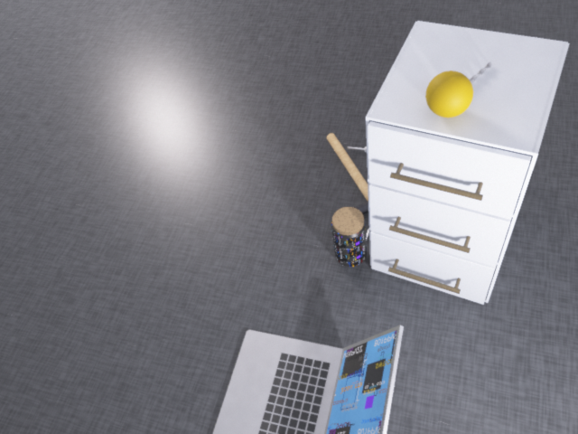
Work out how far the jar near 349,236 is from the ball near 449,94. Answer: 0.45 m.
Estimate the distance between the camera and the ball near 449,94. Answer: 0.85 m.
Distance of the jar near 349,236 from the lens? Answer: 1.23 m.
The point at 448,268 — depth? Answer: 1.17 m.
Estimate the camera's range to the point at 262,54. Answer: 1.88 m.
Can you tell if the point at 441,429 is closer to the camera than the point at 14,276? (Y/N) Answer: Y.
